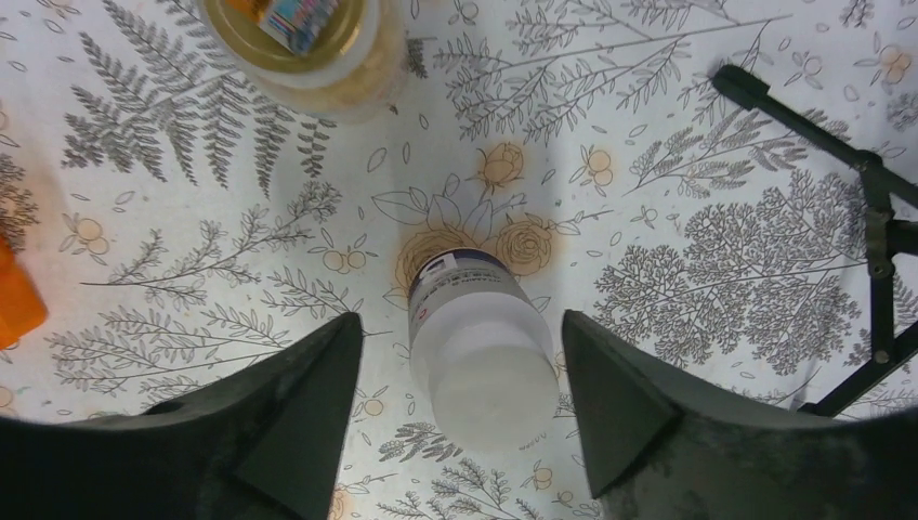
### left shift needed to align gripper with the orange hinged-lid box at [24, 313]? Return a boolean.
True

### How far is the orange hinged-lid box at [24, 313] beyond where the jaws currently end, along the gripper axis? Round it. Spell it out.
Three centimetres

